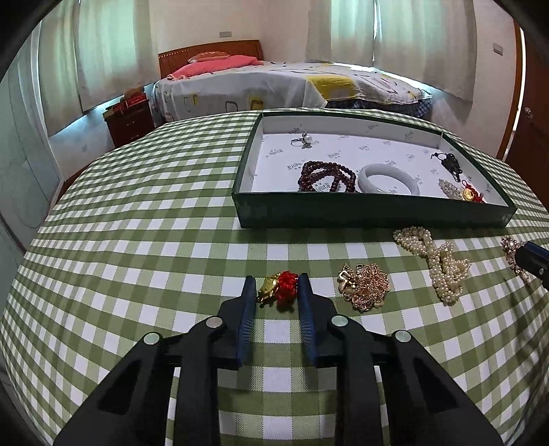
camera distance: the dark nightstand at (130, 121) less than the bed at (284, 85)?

No

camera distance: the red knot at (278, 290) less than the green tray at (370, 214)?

Yes

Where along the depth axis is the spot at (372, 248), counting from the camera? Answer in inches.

5.8

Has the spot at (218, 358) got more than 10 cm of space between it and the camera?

No

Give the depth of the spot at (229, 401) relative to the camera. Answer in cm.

8.1

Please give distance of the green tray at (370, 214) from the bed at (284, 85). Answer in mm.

570

